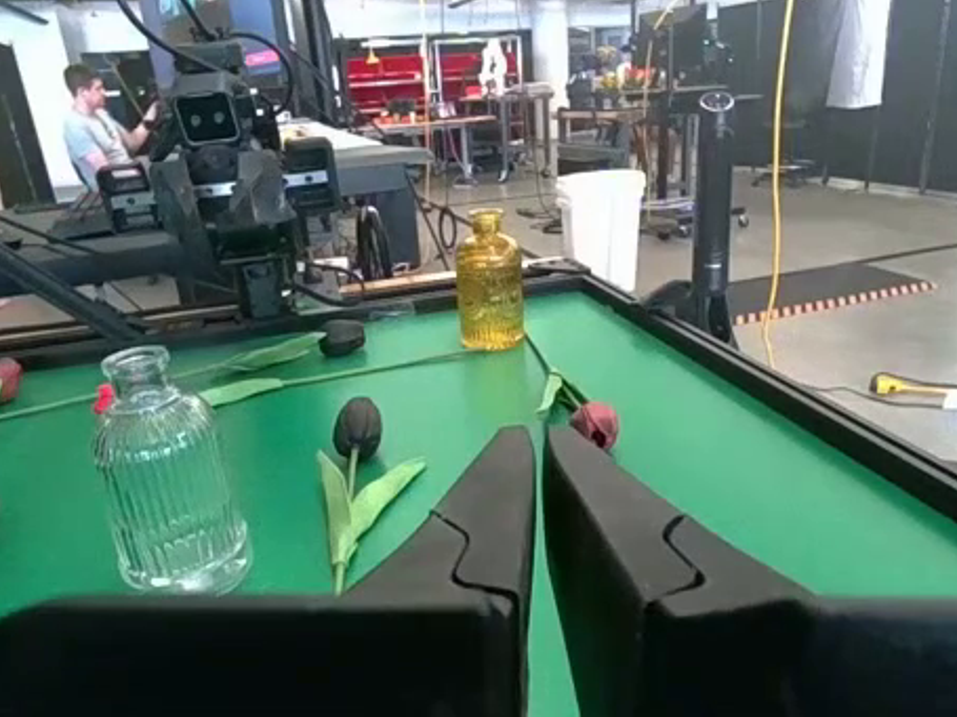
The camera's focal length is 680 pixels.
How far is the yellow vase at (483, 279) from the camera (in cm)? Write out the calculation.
True size ~ 5.9 cm
Opposite edges: (457, 279), (520, 279)
Size in pixels = 520 - 457 = 63 px
Depth = focal length * true size / size in pixels = 680 * 5.9 / 63 = 63.7 cm
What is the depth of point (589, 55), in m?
5.067
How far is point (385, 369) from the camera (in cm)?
60.0
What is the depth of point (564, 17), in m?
5.010
